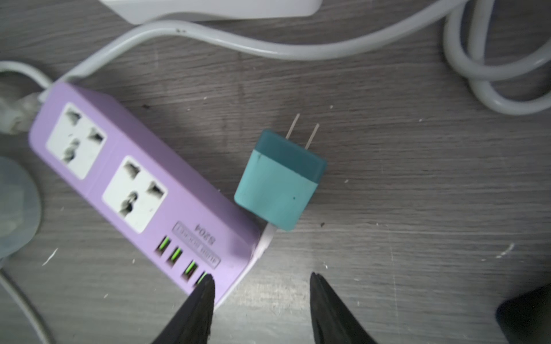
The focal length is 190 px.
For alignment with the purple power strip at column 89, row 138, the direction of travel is left.
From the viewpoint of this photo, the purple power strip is 5 in away.
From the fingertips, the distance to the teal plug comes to 2 in.
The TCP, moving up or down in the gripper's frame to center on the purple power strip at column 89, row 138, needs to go 2 in up.
